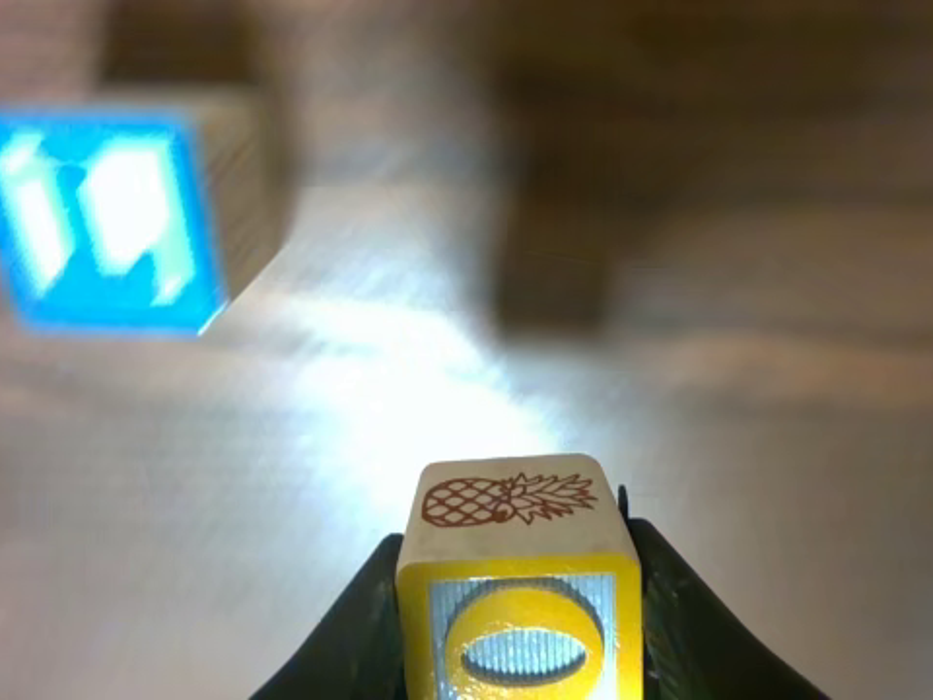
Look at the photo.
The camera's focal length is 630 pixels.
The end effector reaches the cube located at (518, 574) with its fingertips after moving 0.1 in to the right, 0.5 in up and 0.5 in back.
